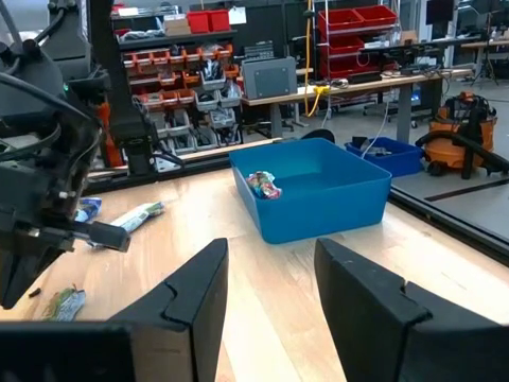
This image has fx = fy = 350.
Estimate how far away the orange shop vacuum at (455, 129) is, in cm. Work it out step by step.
Actual size ≈ 56.3 cm
Endpoints: (447, 100), (470, 176)
Size in pixels = sqrt((470 - 447)^2 + (176 - 100)^2) = 79 px
Distance from the camera = focal length * actual size / size in pixels = 350 * 56.3 / 79 = 249.4 cm
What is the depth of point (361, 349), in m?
0.076
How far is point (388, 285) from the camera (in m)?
0.073
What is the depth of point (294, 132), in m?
3.146
